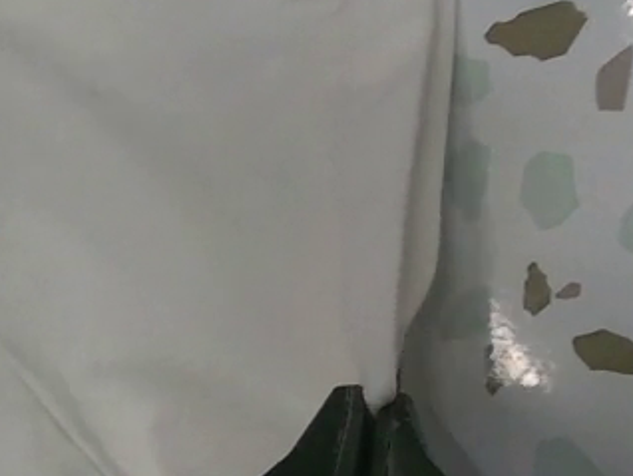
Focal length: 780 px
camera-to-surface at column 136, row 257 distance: 0.200m
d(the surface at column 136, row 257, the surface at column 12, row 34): 0.074m
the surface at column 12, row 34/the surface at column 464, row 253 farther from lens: The surface at column 12, row 34
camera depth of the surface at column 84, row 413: 0.201m
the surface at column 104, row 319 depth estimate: 0.202m
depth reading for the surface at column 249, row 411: 0.183m
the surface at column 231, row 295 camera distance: 0.187m
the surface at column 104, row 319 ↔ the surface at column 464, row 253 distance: 0.095m
